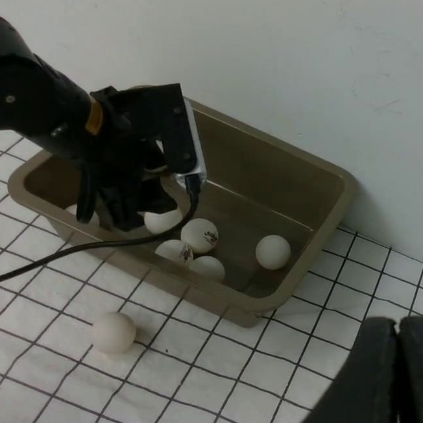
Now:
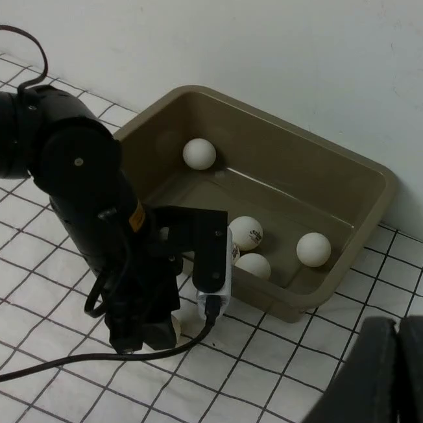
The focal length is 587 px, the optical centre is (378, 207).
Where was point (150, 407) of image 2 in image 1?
[99, 415]
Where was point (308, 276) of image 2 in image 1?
[265, 280]
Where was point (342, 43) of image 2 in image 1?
[301, 44]
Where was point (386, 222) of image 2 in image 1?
[346, 225]
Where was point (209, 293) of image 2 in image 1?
moved
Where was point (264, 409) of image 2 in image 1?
[218, 415]
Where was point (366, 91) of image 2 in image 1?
[325, 93]
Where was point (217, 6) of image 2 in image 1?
[172, 4]
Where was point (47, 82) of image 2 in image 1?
out of view
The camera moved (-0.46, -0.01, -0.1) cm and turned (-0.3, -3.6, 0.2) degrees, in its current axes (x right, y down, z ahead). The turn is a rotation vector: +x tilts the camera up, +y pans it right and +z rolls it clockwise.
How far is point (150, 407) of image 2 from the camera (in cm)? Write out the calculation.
In image 1: (99, 415)
Lens distortion: small
With the camera's turn undone = (99, 415) rotated by (0.3, 3.6, -0.2) degrees = (144, 407)
Disparity in x = 144 - 150 = -6 px, too small to triangulate
Depth: about 55.0 cm
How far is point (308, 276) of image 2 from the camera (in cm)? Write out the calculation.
In image 1: (265, 280)
Lens distortion: small
With the camera's turn undone = (265, 280) rotated by (0.3, 3.6, -0.2) degrees = (303, 276)
Disparity in x = 303 - 308 = -5 px, too small to triangulate
Depth: about 68.5 cm
